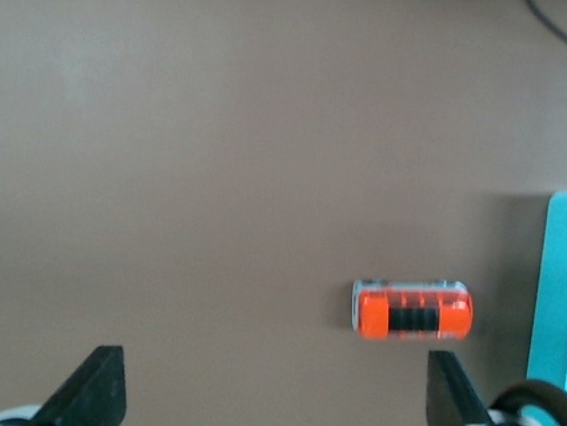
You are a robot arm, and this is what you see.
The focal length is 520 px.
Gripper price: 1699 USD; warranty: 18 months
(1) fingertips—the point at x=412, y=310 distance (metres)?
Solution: ~0.377 m
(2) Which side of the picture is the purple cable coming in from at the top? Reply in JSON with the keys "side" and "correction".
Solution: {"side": "right", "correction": "The cable at the top is black, not purple."}
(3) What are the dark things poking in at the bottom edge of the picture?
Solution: The gripper's fingers
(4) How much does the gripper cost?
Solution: The gripper costs 1699 USD.
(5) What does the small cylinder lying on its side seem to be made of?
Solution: It seems to be made mostly of plastic, some of it see-through.
